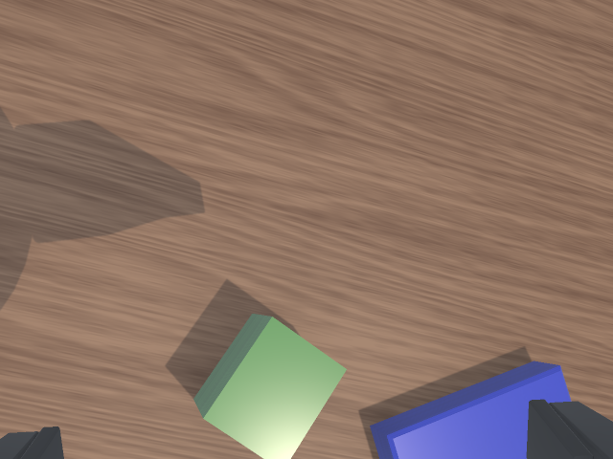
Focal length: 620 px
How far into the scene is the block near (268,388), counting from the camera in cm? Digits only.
18.7
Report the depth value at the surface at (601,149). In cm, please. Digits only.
27.2
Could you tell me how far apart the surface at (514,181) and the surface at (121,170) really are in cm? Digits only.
15.9
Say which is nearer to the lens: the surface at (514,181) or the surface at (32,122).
surface at (32,122)
